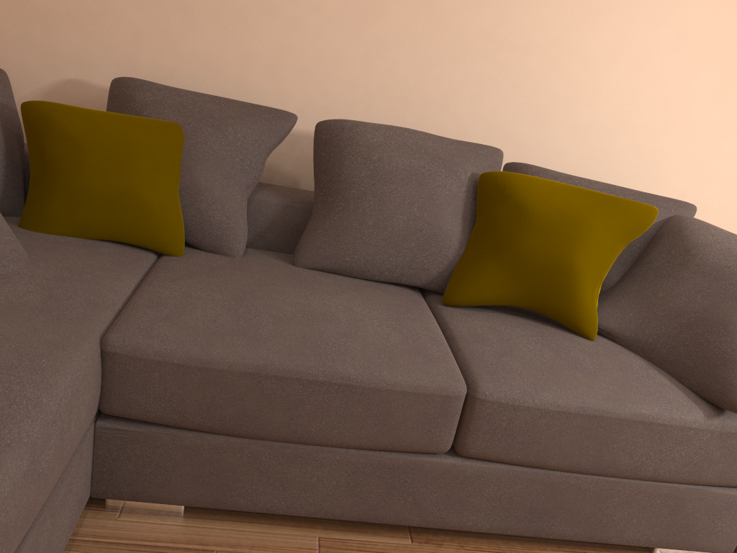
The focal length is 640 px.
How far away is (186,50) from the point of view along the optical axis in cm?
275

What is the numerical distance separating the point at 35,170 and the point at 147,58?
80 cm

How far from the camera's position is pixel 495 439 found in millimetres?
1834

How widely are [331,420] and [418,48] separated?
181cm

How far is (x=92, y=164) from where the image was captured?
2182mm

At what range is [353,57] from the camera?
283 cm

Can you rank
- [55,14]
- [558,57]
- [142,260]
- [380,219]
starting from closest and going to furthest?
1. [142,260]
2. [380,219]
3. [55,14]
4. [558,57]

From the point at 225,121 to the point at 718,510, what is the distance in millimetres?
2168

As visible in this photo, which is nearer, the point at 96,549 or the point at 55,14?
the point at 96,549

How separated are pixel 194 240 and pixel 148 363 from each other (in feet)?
2.71

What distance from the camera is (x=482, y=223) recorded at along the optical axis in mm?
2363

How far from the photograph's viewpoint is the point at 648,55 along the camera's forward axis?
2.94 meters

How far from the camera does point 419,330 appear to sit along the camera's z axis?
2.04m

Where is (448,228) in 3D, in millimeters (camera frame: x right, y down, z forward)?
(295, -178, 2371)

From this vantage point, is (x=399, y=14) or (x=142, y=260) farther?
(x=399, y=14)

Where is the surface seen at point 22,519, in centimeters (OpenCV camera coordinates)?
(-66, 46, 121)

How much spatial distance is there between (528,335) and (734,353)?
0.61 metres

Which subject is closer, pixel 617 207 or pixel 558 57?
pixel 617 207

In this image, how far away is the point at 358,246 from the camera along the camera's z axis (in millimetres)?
2360

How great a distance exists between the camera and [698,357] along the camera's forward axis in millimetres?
2010

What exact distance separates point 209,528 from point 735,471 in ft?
5.22

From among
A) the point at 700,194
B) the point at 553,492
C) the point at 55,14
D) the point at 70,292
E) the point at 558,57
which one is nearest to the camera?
the point at 70,292

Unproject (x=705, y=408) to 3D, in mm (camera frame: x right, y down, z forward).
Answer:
(1016, 398, 1923)
